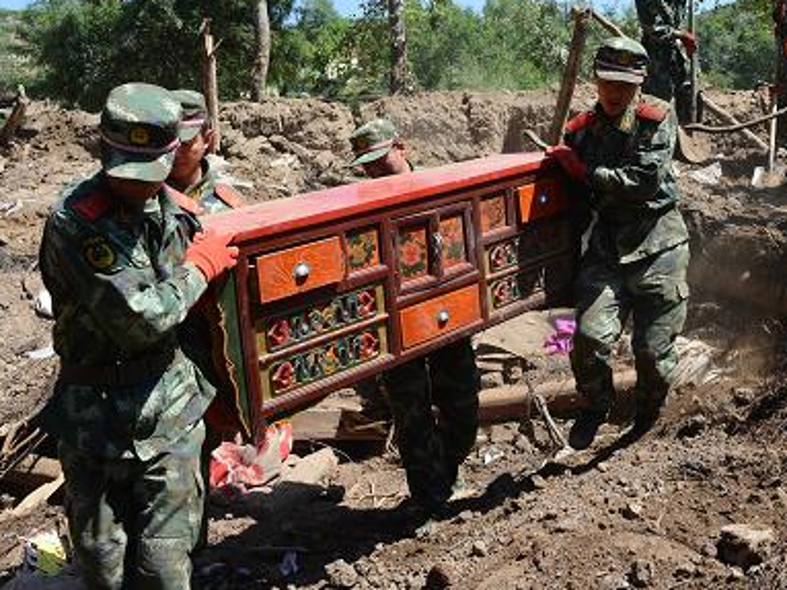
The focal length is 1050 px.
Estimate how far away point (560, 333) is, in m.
6.648
